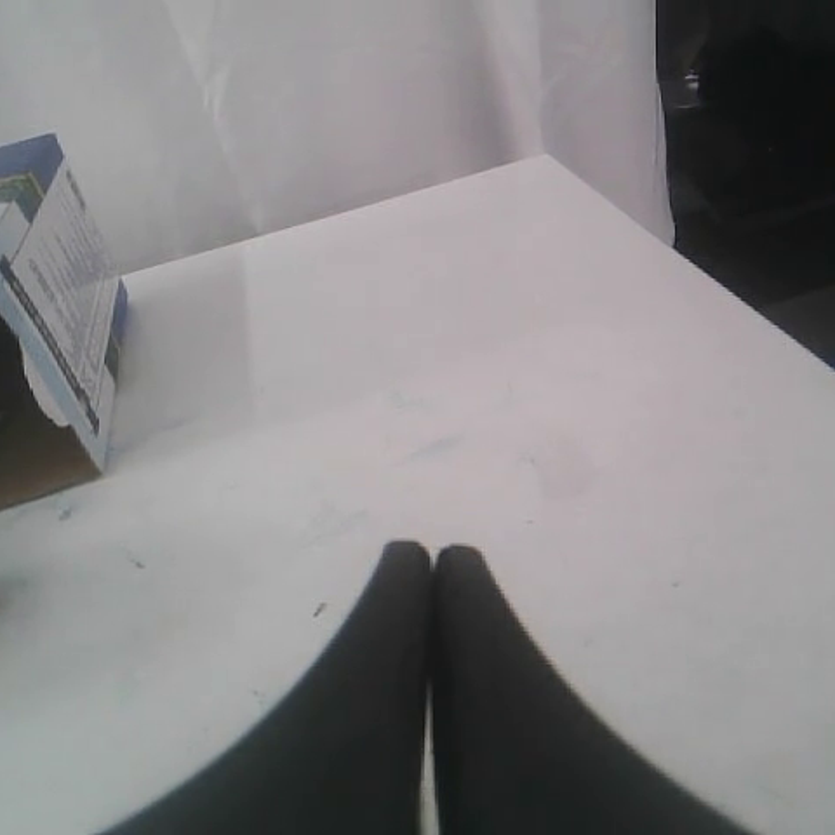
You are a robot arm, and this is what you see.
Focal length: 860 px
Quick one: fingertip distance to the box seen at x=0, y=282? Answer: 37.6 cm
